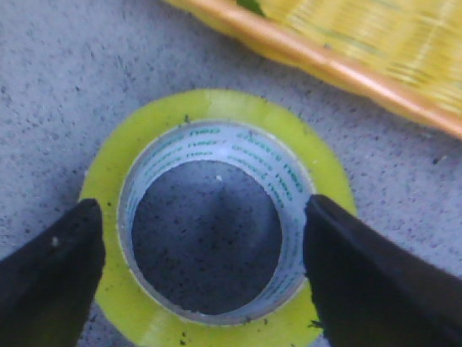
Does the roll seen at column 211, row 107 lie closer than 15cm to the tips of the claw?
yes
